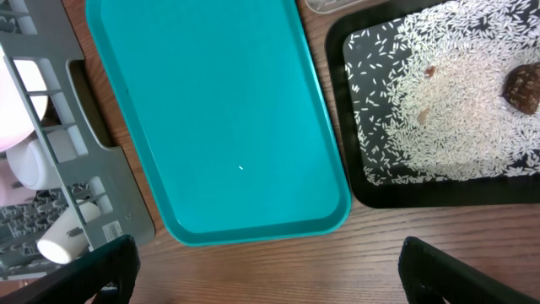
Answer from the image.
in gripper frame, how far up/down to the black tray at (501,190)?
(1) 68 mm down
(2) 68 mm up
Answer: 1
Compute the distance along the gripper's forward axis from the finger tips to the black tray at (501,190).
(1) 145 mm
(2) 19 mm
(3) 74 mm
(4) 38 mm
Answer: 1
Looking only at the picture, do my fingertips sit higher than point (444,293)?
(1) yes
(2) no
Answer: 1
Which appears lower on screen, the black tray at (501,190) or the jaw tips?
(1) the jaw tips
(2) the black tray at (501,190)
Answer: 1
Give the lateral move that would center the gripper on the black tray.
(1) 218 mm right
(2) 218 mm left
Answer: 1
